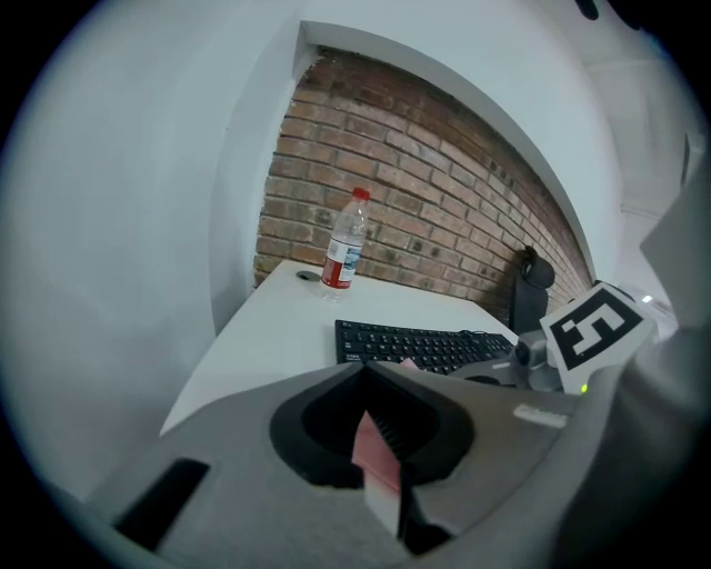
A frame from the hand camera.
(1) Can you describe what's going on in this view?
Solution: A wide, round fisheye view looks over a grey gripper towards a white desk with a black keyboard and a clear bottle on it. Behind the desk is a brick wall set in a white surround, and a black chair stands further along. To the right, a white block with a black-and-white square marker is visible.
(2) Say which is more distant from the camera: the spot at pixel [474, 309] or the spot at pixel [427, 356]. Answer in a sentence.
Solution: The spot at pixel [474, 309] is more distant.
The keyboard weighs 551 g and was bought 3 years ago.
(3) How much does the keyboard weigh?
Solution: 551 g
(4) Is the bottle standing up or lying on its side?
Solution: The bottle is standing upright.
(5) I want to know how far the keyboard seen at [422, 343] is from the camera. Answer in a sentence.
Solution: I'd estimate 24cm.
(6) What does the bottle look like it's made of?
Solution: Clear plastic
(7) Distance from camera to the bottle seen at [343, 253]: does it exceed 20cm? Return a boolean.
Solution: True
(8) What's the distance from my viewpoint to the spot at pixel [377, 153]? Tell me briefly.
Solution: Somewhere near 42cm.
